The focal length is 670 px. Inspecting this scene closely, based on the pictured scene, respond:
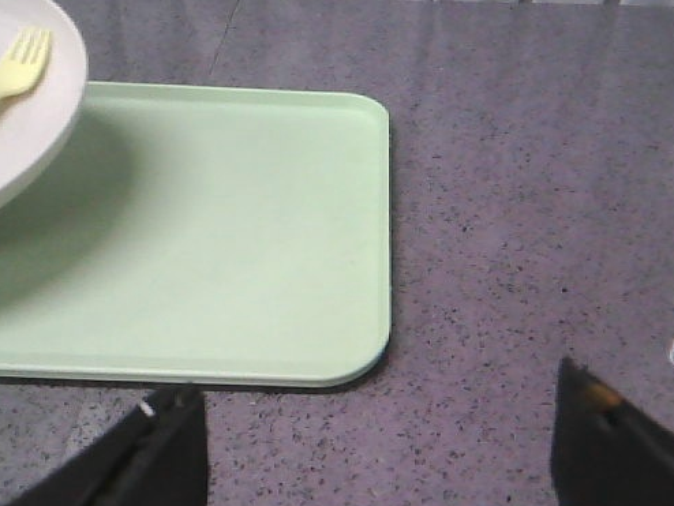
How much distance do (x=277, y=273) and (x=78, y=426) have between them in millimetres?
122

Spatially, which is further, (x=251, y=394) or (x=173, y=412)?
(x=251, y=394)

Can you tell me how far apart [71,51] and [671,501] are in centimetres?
39.8

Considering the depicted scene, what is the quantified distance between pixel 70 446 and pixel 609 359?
0.247 m

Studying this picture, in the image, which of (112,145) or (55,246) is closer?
(55,246)

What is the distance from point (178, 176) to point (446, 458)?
24.7 centimetres

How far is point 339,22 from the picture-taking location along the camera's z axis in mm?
616

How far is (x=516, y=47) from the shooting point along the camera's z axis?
581mm

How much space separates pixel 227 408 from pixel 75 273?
0.403 feet

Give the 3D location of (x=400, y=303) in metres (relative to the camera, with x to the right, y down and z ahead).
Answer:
(0.033, 0.026, 0.350)

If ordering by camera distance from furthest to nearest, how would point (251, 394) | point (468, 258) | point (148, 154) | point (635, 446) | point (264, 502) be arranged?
point (148, 154), point (468, 258), point (251, 394), point (264, 502), point (635, 446)

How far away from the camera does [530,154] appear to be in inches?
17.90

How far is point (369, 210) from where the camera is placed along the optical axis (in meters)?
0.404

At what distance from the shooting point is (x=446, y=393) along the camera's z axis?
0.307 m

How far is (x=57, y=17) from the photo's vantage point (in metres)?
0.405

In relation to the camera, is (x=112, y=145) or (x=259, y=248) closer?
(x=259, y=248)

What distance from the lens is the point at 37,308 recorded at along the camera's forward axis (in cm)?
34.5

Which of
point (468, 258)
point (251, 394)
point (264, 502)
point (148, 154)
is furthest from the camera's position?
point (148, 154)

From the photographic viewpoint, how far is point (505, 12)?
633mm

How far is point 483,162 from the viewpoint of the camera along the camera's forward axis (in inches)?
17.61

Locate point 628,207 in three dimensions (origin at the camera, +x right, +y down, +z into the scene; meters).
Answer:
(0.180, -0.028, 0.411)

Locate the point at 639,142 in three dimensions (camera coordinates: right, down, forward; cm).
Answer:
(21.3, -7.8, 46.8)

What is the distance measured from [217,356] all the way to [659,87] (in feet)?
1.361
